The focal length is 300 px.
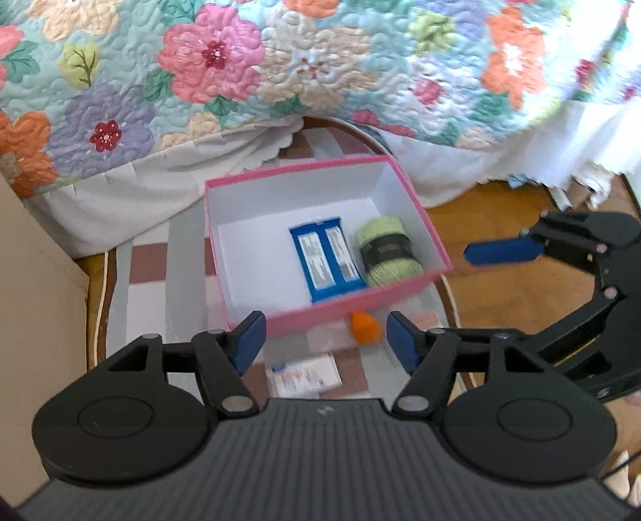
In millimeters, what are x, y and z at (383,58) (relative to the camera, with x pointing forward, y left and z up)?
(305, -73, 234)

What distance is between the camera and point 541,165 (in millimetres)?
528

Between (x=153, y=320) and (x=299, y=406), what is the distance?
0.390 m

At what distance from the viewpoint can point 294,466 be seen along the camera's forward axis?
0.043m

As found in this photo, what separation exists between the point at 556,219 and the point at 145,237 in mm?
522

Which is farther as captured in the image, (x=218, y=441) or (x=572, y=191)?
(x=572, y=191)

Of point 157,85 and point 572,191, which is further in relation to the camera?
point 572,191

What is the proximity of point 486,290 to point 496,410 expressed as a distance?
51.1 cm

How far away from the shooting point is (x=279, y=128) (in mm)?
461

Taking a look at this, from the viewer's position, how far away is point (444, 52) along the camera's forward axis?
288 mm

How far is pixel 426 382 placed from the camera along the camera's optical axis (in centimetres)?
6.8

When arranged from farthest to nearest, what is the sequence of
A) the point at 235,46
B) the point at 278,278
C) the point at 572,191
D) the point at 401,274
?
the point at 572,191 → the point at 278,278 → the point at 401,274 → the point at 235,46

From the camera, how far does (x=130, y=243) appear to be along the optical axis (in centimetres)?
41.8

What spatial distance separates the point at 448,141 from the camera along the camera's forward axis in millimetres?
420

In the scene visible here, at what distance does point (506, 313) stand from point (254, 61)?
57.5 centimetres

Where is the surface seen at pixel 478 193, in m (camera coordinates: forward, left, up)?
(0.618, -0.361, 0.133)

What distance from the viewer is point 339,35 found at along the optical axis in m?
0.273

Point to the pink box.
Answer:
(340, 311)
